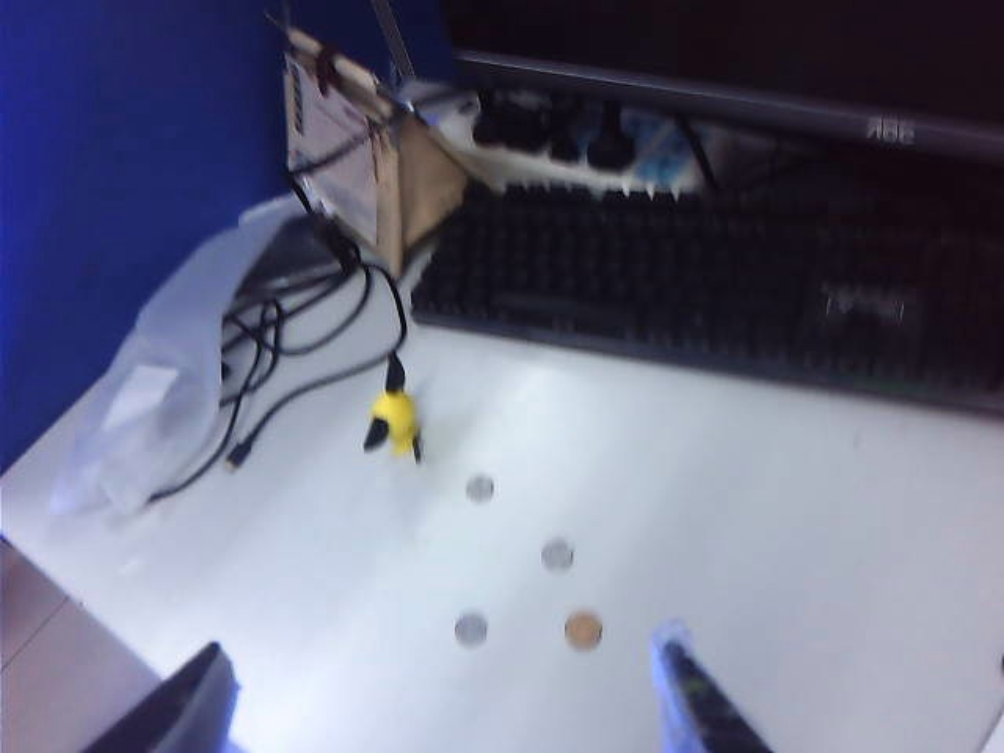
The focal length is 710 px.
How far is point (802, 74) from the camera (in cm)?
38.4
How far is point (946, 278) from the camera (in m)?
0.420
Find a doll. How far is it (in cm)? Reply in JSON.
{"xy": [394, 421], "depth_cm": 46.2}
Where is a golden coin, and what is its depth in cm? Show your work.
Position in the image: (585, 631)
Edge pixels: (583, 611), (583, 650)
Size in the image = 650 - 611 = 39 px
True size ≈ 2.0 cm
Distance from the camera = focal length * true size / size in the image = 710 * 2.0 / 39 = 36.4 cm
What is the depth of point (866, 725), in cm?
33.9
